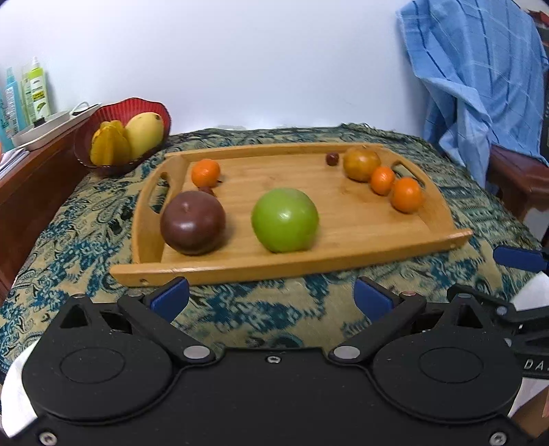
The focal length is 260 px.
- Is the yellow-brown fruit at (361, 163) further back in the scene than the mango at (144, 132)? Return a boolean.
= False
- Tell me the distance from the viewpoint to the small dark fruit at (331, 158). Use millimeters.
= 380
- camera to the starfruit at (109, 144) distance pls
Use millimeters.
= 363
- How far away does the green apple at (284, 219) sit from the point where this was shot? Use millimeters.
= 209
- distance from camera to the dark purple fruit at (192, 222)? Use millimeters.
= 219
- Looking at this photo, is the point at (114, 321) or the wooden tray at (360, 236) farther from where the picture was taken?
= wooden tray at (360, 236)
